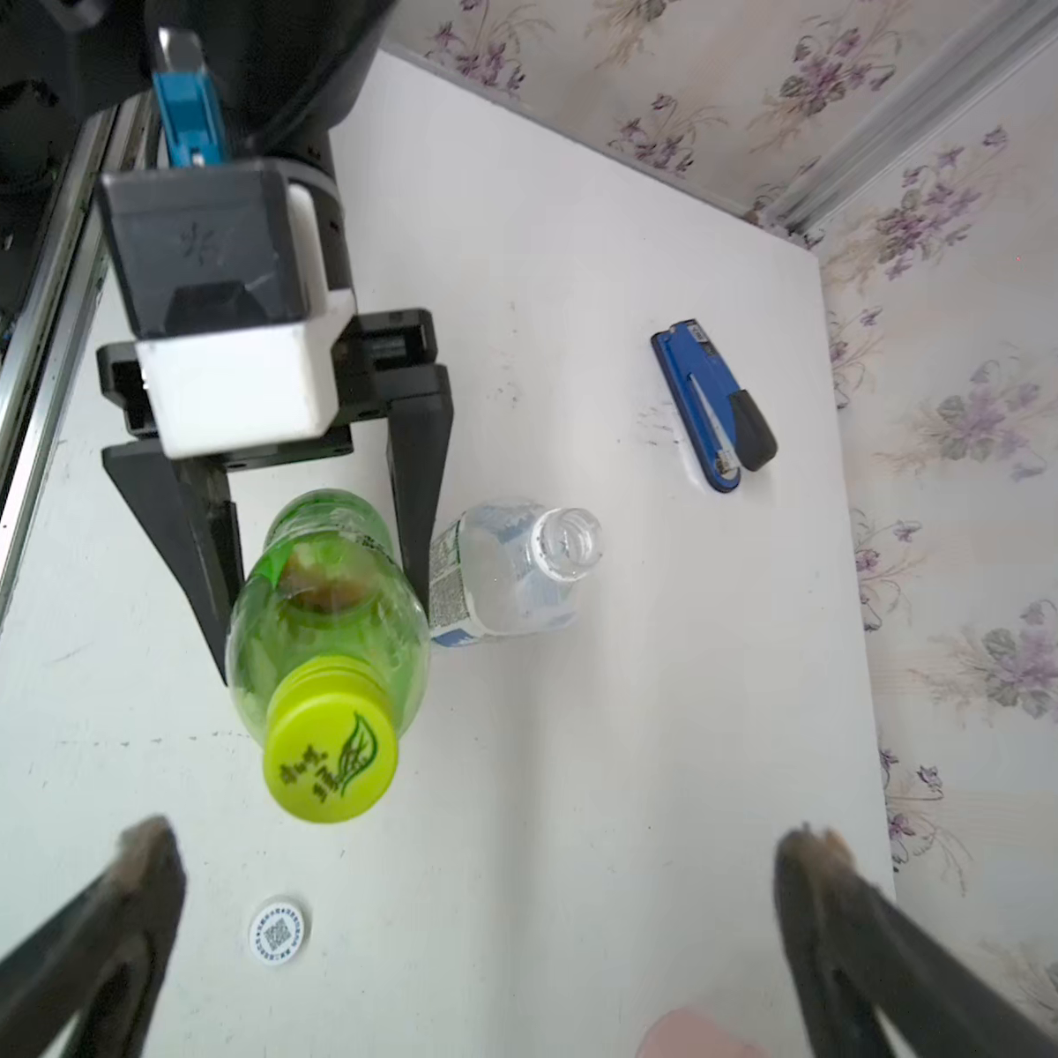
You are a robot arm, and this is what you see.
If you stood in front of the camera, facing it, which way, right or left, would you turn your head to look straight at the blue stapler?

left

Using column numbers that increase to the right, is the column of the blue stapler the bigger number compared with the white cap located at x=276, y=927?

yes

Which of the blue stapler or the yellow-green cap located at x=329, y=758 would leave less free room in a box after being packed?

the blue stapler

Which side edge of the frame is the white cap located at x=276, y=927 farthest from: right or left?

right

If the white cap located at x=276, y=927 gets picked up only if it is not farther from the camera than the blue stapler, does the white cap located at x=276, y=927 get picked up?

yes

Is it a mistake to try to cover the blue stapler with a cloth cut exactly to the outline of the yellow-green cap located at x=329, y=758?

yes

